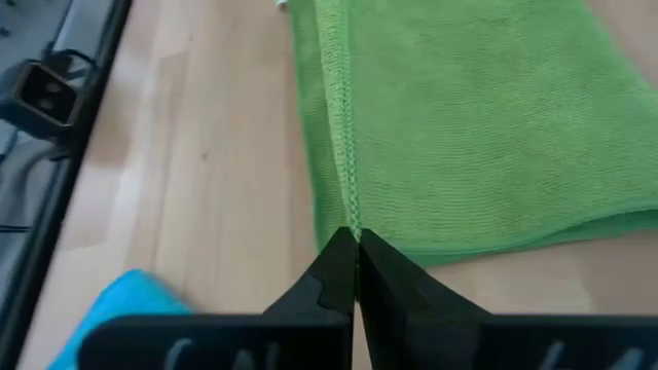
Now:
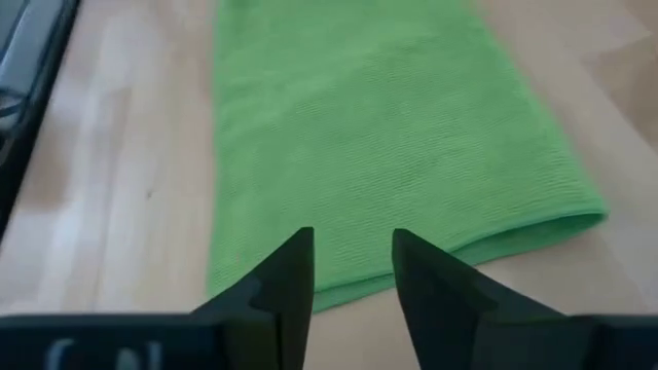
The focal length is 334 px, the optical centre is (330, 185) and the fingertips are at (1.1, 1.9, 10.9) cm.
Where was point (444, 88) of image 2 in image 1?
[531, 57]
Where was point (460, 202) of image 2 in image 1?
[549, 187]
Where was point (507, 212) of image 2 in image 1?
[594, 199]
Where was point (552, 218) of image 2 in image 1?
[641, 209]
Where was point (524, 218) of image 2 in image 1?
[613, 206]
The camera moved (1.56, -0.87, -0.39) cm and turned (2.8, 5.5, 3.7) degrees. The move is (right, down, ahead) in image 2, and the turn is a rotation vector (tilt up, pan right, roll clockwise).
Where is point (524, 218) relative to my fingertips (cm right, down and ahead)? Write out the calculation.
Same point in image 1: (613, 206)
Lens distortion: small
With the camera's turn undone = (613, 206) rotated by (-2.8, -5.5, -3.7) degrees = (564, 204)
Disparity in x = 564 - 524 = 40 px
Pixels from centre = 564 - 330 = 234 px
Depth = (focal length * move right - pixels from centre * move ahead) / disparity = (334 * 1.56 - 234 * (-0.39)) / 40 = (521.04 - (-91.26)) / 40 = 612.3 / 40 = 15.3 cm
Right of the camera = (x - centre x) * depth / focal length = (524 - 330) * 15.3 / 334 = 8.9 cm
Down from the camera = (y - centre y) * depth / focal length = (218 - 185) * 15.3 / 334 = 1.5 cm
Offset = (right, down, depth) - fingertips = (8.9, 1.5, 15.3) - (1.1, 1.9, 10.9) = (7.8, -0.4, 4.4) cm
If I closed now, would that point be between the fingertips? no
